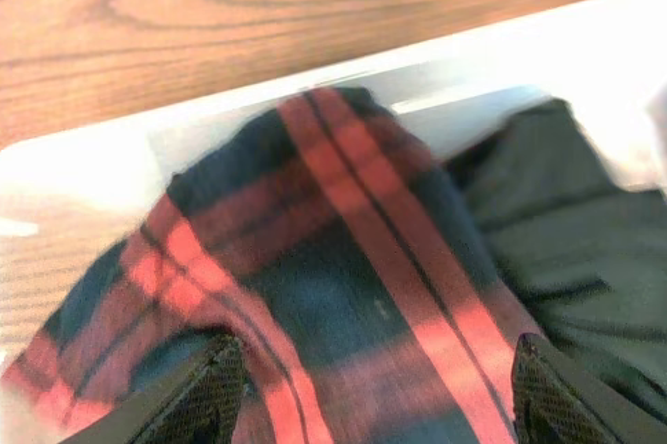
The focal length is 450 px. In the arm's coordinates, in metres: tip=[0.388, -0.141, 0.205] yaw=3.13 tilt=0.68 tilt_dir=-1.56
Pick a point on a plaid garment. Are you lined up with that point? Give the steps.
Plaid garment: pixel (365, 268)
Going straight down, the gripper lands at: (368, 333)
Error right in the picture ≈ -0.001 m
Error up in the picture ≈ 0.025 m
Picture right, in the arm's axes = (cos(yaw), sin(yaw)) = (cos(3.13), sin(3.13)) = (-1.000, 0.012)
Picture up, in the arm's axes = (-sin(yaw), cos(yaw)) = (-0.012, -1.000)
Move = error right * picture right + error up * picture up = -0.001 * (-1.000, 0.012) + 0.025 * (-0.012, -1.000) = (0.001, -0.025) m
New position = tip + move = (0.388, -0.141) + (0.001, -0.025) = (0.389, -0.166) m
Distance to move = sqrt(0.001^2 + (-0.025)^2) = 0.025 m
Lined up (within 0.02 m)? 0.025 >= 0.02, so no
